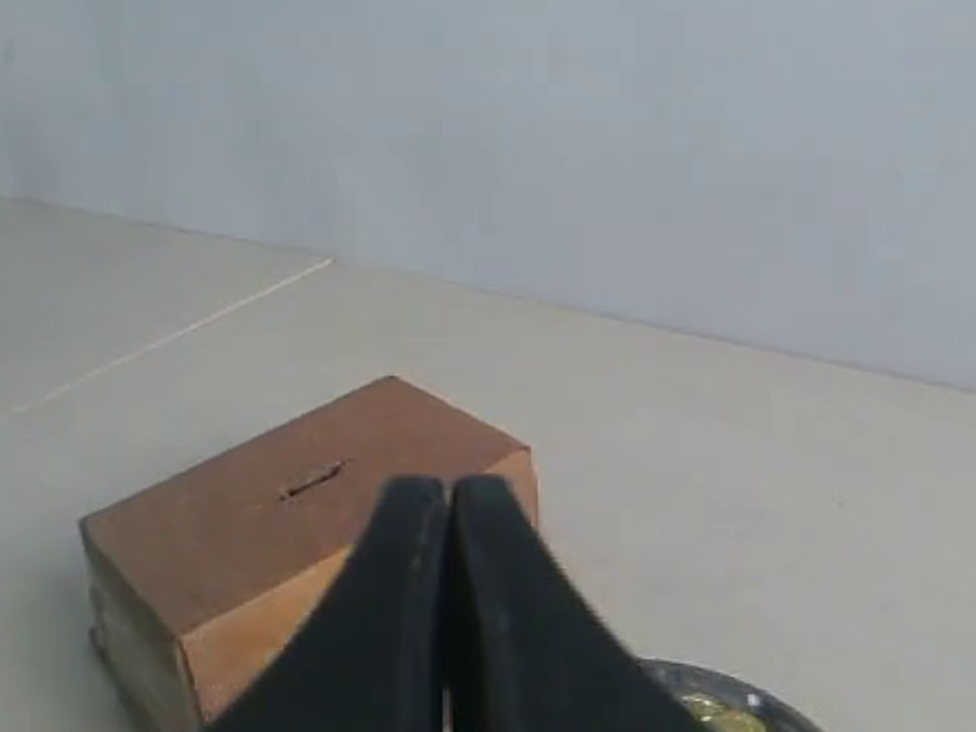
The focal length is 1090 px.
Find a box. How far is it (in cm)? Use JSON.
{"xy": [209, 567], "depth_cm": 49.3}
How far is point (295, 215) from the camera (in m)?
1.160
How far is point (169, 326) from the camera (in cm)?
105.1
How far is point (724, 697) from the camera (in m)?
0.491
